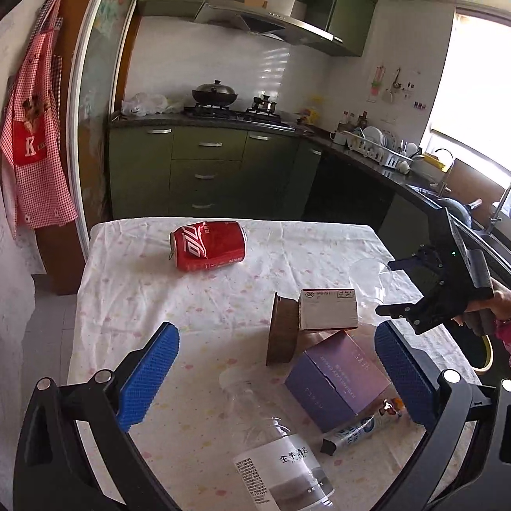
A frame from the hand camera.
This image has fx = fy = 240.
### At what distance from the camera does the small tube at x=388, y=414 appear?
21.5 centimetres, roughly.

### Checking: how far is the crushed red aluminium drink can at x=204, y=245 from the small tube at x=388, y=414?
Close to 33.5 centimetres.

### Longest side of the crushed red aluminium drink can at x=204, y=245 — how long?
Maybe 11.3 centimetres.

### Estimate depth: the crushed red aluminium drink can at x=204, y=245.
The depth is 34.8 centimetres.

